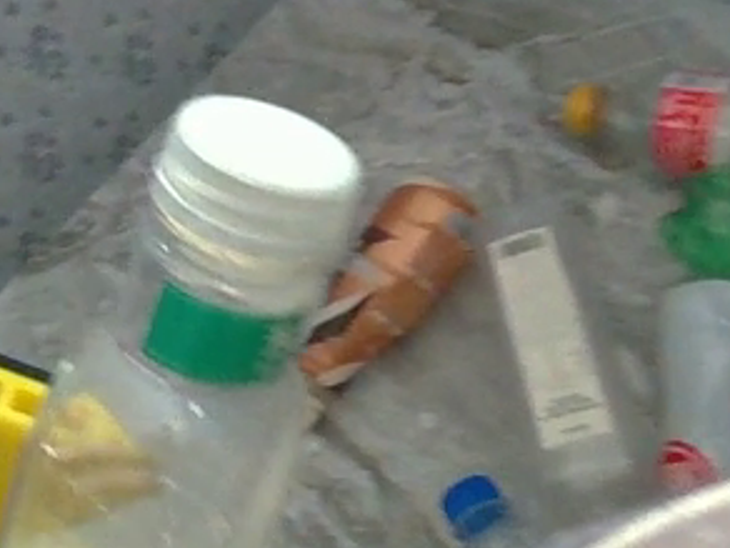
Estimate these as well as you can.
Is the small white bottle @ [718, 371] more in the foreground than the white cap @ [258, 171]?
no
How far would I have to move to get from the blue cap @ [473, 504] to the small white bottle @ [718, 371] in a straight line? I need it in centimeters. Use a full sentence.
Between the blue cap @ [473, 504] and the small white bottle @ [718, 371], the distance is 13 cm.
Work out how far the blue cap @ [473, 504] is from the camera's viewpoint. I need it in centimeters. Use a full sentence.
The camera is separated from the blue cap @ [473, 504] by 49 cm.
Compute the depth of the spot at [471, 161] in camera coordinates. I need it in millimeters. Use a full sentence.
The depth of the spot at [471, 161] is 659 mm.
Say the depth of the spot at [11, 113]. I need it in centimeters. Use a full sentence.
Seen from the camera, the spot at [11, 113] lies at a depth of 74 cm.
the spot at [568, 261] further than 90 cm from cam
no
